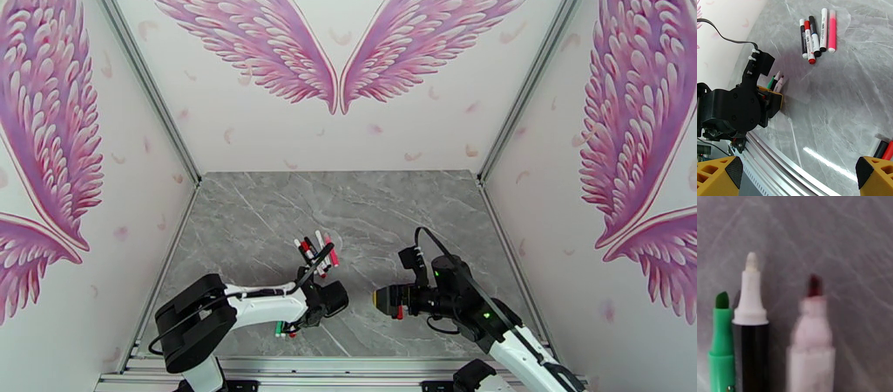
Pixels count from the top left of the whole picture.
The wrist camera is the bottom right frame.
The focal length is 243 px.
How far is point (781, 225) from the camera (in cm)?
9.4
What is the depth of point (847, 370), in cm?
9.0
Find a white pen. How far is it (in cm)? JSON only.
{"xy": [810, 364], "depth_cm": 7.8}
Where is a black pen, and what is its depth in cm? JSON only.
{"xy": [752, 341], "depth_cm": 8.8}
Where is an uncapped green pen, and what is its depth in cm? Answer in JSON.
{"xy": [721, 358], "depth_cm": 9.3}
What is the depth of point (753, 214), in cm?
9.8
